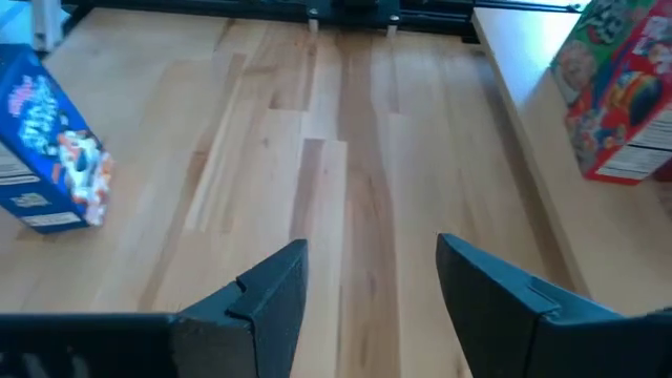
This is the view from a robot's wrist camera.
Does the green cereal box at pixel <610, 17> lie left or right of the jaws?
right
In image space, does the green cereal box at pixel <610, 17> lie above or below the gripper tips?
above
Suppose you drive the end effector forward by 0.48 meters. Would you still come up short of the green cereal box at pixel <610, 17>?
no
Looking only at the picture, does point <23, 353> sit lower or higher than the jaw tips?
lower
